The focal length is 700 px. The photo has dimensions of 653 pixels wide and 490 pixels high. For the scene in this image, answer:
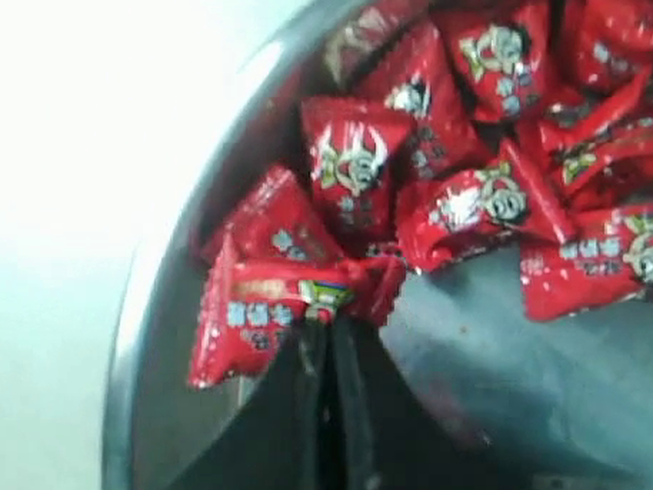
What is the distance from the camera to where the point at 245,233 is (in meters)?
0.165

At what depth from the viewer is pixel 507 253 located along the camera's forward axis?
17.9cm

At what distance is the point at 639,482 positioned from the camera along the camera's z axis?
6.62 inches

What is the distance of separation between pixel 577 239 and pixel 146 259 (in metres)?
0.099

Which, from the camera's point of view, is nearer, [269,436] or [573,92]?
[269,436]

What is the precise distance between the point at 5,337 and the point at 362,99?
0.415ft

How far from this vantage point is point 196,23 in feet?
0.680

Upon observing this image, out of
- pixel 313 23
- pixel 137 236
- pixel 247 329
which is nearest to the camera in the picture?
pixel 247 329

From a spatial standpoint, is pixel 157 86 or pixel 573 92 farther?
pixel 157 86

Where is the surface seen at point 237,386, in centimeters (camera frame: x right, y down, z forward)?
(-2.3, 3.6, 18.5)

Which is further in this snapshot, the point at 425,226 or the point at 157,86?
the point at 157,86

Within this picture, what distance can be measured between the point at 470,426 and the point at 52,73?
0.160 metres

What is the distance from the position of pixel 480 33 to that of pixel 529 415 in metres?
0.093

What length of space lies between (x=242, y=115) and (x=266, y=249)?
0.032 metres

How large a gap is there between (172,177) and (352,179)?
4.2cm

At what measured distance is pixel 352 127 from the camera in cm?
16.7

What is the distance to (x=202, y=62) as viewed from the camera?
205 millimetres

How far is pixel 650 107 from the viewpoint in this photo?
15.9 cm

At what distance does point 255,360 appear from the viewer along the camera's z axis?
12.4 centimetres

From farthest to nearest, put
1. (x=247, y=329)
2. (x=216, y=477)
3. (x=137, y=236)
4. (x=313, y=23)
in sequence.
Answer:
(x=137, y=236)
(x=313, y=23)
(x=247, y=329)
(x=216, y=477)

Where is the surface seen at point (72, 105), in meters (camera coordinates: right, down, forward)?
(-0.078, -0.043, 0.214)

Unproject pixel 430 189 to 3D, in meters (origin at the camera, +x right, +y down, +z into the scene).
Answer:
(0.026, -0.014, 0.173)

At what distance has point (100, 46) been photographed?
0.214 metres
